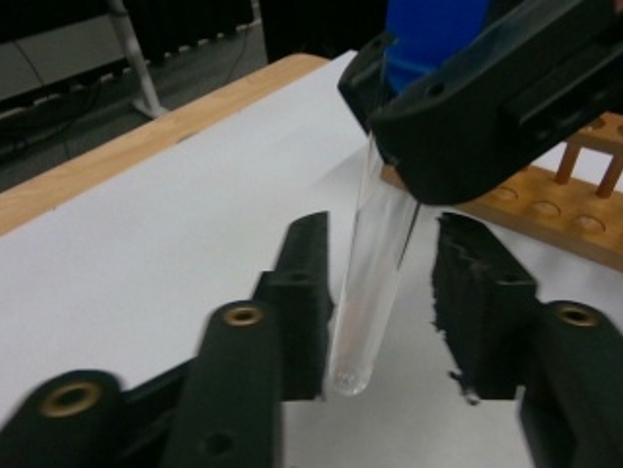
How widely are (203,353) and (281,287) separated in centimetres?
1.9

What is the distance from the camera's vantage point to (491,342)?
0.074 meters

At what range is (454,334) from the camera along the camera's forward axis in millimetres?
87

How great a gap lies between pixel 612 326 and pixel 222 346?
61 millimetres

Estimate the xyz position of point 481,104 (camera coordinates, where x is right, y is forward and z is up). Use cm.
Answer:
(2.7, 6.4, 2.0)

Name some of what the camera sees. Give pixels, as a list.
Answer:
- glass test tube (374,283)

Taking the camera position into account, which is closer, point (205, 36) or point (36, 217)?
point (36, 217)

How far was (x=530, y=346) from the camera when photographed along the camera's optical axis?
7.1 cm

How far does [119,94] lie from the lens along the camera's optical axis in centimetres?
197.7

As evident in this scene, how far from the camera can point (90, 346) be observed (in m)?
0.259

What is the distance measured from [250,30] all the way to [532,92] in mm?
2676

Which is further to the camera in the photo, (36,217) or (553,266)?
(36,217)

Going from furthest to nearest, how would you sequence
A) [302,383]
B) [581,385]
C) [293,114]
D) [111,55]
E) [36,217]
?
[111,55] → [293,114] → [36,217] → [302,383] → [581,385]

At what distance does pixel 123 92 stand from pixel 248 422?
7.256ft

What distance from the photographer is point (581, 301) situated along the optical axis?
0.248 meters

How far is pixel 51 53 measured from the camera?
1.509 metres

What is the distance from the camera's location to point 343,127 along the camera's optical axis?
419mm

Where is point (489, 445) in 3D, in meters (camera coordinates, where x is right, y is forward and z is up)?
(0.086, 0.196, -0.102)
